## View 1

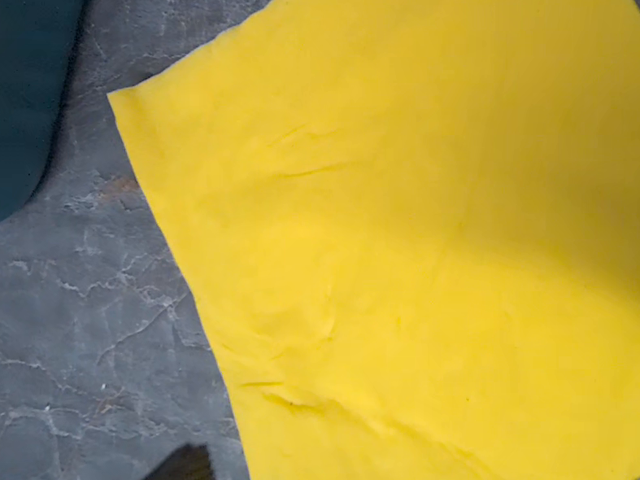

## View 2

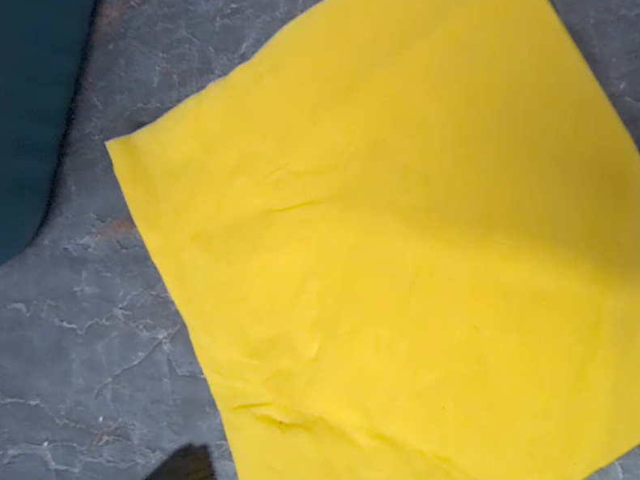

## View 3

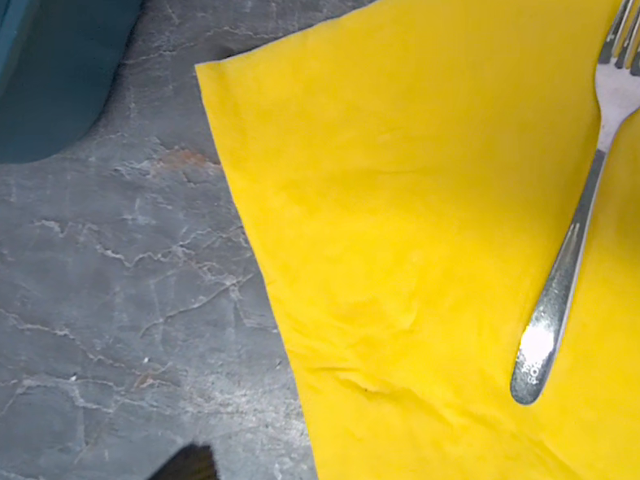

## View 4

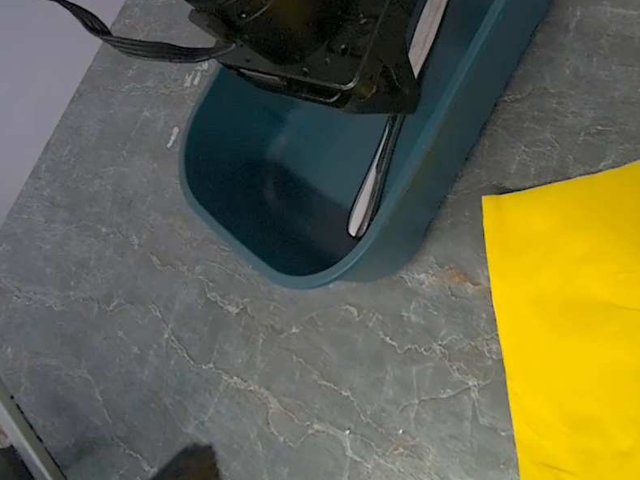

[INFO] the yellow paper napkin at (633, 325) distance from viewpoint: 9.4 inches
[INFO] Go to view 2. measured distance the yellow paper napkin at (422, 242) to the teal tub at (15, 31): 7.5 inches
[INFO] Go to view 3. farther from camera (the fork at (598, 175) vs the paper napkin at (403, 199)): the paper napkin
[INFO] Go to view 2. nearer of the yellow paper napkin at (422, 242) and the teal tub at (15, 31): the yellow paper napkin
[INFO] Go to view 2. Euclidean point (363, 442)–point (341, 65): 5.6 inches
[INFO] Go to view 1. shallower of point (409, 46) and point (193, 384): point (409, 46)
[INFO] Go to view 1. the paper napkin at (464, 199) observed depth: 7.3 inches
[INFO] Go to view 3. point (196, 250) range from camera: 9.9 inches
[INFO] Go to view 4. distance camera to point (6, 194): 25.0 inches
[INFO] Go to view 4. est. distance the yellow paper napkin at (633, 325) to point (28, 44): 22.8 inches
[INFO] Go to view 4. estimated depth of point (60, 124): 23.2 inches
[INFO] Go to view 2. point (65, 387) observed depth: 11.9 inches
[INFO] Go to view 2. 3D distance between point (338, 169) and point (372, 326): 2.4 inches
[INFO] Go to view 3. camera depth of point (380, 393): 8.8 inches
